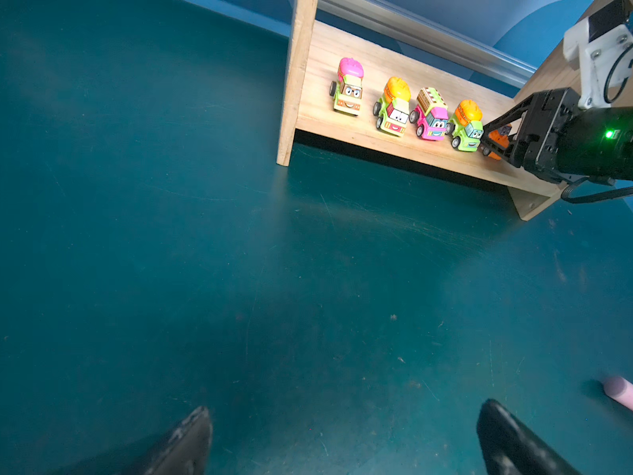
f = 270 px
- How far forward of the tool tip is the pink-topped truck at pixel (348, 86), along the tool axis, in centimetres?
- 24.9 centimetres
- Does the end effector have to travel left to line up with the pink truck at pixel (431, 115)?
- No
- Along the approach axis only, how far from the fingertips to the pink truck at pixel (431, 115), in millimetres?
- 270 millimetres
